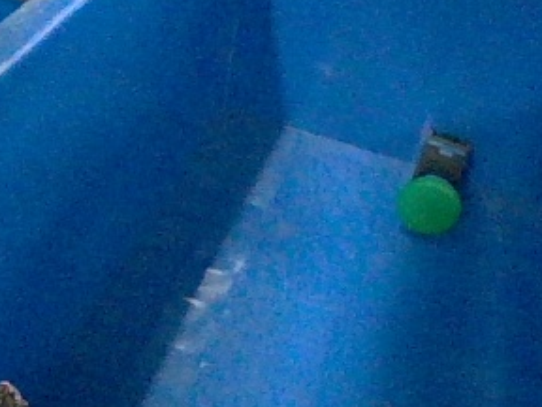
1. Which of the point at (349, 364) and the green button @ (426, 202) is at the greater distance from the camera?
The green button @ (426, 202).
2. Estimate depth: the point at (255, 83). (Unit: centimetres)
52 cm.
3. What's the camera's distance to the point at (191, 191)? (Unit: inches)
18 in.
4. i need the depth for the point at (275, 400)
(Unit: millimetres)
365 mm.
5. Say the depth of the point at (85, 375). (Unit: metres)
0.35 m.
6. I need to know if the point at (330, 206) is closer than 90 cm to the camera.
Yep.
